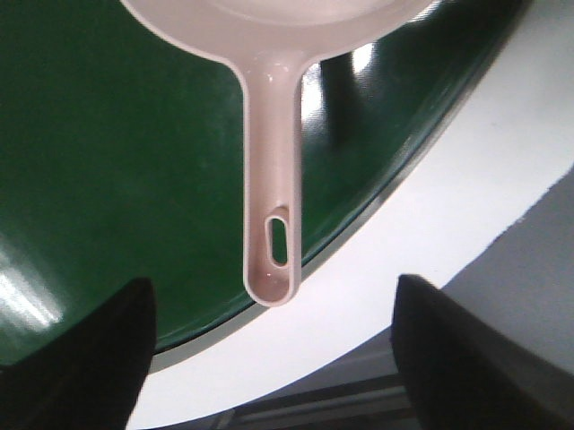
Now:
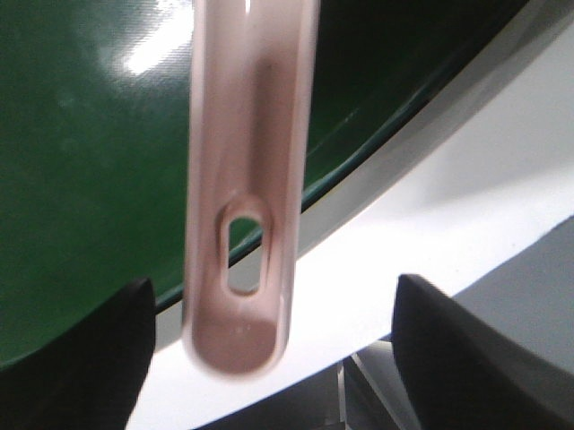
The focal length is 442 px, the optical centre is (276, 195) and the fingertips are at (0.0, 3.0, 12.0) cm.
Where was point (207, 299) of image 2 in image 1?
[260, 264]
